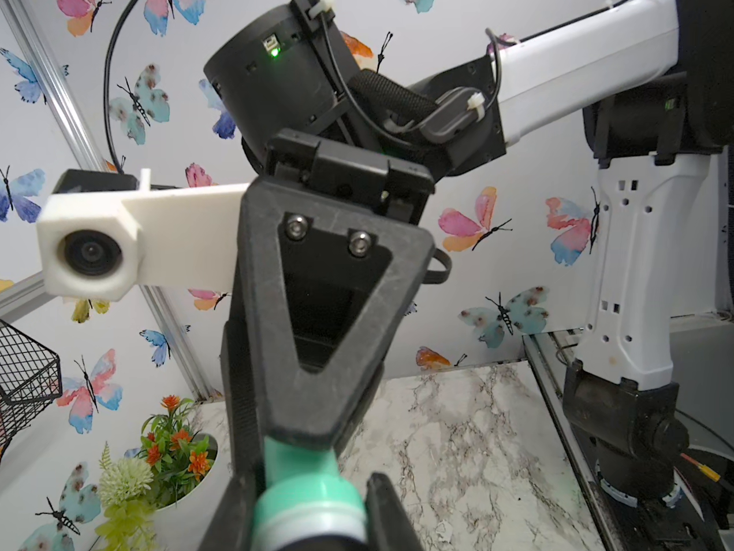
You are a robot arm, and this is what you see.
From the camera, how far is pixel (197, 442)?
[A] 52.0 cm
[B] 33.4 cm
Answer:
A
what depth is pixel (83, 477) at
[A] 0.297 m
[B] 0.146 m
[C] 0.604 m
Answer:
C
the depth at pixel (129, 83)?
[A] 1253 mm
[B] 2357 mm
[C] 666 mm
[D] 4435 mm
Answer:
C
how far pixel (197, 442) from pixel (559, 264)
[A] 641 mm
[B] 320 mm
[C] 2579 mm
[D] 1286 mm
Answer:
A
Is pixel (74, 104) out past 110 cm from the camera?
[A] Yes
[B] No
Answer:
B
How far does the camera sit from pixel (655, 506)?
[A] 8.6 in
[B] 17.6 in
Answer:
B
